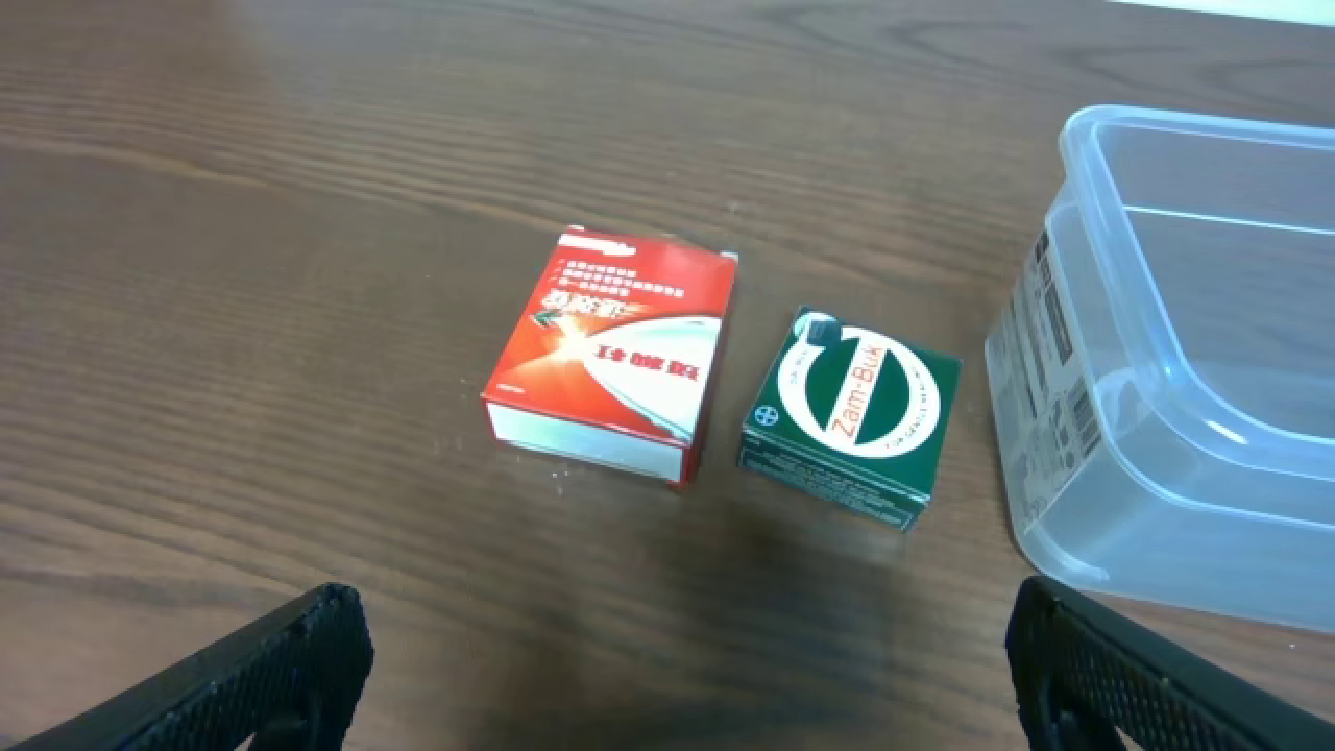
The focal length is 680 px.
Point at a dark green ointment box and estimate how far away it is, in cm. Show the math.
Position in the image: (850, 409)
Edges: (766, 380), (941, 448)
Size in the image = sqrt((941 - 766)^2 + (448 - 380)^2) = 188 px
Physical size ≈ 6.1 cm
Distance from the camera = focal length * physical size / size in the image = 680 * 6.1 / 188 = 22.1 cm
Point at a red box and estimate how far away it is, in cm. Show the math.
Position in the image: (599, 376)
Edges: (518, 324), (711, 370)
Size in the image = sqrt((711 - 518)^2 + (370 - 324)^2) = 198 px
Physical size ≈ 6.9 cm
Distance from the camera = focal length * physical size / size in the image = 680 * 6.9 / 198 = 23.7 cm
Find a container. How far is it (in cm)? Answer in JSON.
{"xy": [1160, 343], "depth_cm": 15.3}
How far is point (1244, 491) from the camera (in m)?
0.161
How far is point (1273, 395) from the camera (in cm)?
27.1
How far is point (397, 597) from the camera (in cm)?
20.8
